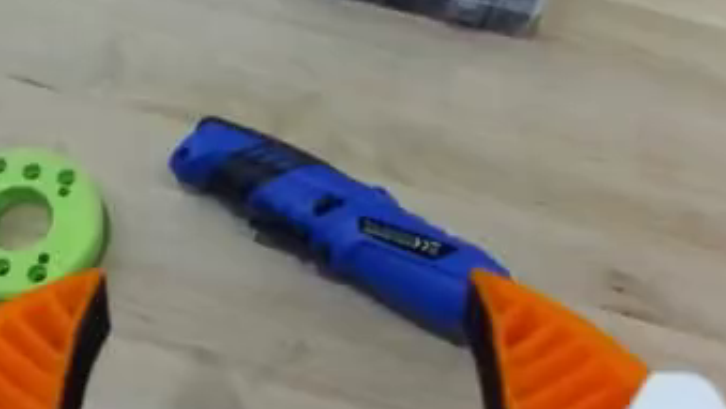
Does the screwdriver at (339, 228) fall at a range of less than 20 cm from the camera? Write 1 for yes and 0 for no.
0

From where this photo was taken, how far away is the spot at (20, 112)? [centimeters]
45.5

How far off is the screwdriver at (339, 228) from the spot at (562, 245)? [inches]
6.0

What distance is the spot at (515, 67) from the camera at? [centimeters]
51.4

